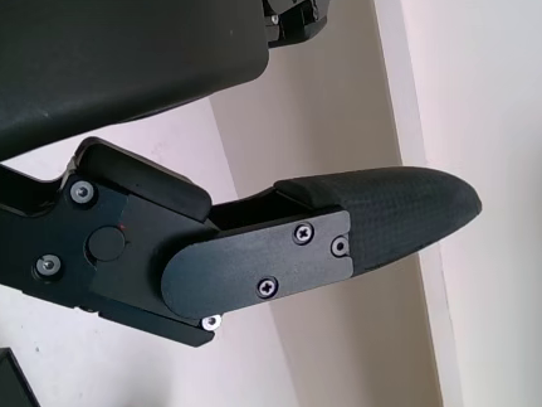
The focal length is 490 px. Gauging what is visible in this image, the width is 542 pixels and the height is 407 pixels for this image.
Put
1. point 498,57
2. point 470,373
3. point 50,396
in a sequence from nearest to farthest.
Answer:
point 50,396 → point 498,57 → point 470,373

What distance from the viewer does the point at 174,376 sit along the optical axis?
392mm

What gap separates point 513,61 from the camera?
0.422 m

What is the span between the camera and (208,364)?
449 mm

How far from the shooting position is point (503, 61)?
424mm

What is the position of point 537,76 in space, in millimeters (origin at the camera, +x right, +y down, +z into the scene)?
(221, -106, 424)

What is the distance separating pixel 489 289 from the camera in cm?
52.9

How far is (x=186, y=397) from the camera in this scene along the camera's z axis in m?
0.407

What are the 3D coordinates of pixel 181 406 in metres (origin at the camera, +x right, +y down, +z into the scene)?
(-0.072, 0.163, 0.400)

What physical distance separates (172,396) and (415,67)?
341mm

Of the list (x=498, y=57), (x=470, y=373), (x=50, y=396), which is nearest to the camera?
(x=50, y=396)

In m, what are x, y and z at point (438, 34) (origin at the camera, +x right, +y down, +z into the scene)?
(0.141, -0.143, 0.423)

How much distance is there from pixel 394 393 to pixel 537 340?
169mm

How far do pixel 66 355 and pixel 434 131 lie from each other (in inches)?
14.12

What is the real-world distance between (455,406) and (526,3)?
1.437ft

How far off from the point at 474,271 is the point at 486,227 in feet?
0.171

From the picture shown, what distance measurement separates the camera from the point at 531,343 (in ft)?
1.802

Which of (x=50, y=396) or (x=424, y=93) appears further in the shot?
(x=424, y=93)

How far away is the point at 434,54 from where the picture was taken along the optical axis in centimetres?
43.1

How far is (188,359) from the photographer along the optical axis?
1.364 feet

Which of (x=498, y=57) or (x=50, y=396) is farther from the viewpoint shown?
(x=498, y=57)

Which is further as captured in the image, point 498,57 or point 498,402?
point 498,402
